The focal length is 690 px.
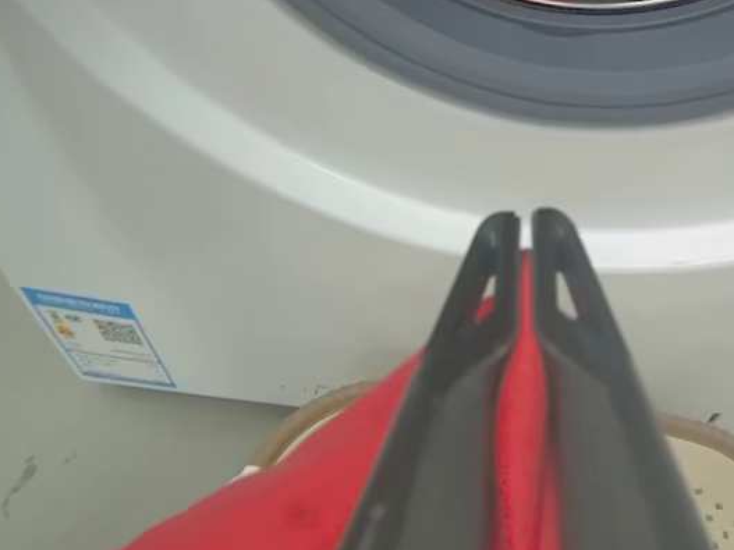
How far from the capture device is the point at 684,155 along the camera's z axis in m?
0.28

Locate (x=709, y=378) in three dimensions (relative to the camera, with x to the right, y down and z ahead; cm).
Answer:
(20.2, 6.5, 38.5)

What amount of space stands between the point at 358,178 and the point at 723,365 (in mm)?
234

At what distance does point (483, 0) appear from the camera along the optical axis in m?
0.32

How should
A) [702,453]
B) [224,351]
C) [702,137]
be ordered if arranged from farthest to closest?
[224,351]
[702,453]
[702,137]

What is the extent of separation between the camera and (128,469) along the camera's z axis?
543 millimetres

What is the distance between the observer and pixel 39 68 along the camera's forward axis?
0.32 metres

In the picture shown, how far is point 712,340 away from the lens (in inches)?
13.96

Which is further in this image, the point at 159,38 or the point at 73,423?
the point at 73,423

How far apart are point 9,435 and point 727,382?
497 millimetres

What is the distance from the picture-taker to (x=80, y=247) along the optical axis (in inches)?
16.39

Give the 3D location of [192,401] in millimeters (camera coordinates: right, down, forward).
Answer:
(-123, 91, 565)

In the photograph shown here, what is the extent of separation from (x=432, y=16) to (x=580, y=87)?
0.07 meters

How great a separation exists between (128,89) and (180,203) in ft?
0.22

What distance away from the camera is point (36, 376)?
59.1cm

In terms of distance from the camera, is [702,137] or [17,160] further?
[17,160]

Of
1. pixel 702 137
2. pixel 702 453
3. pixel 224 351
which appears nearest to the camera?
pixel 702 137

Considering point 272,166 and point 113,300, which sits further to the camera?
point 113,300

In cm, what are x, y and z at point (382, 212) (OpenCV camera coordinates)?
(0.8, -3.1, 34.7)

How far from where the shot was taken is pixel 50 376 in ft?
1.94

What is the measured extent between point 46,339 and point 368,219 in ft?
1.19

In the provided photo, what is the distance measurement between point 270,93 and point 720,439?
0.29m

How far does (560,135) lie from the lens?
11.67 inches
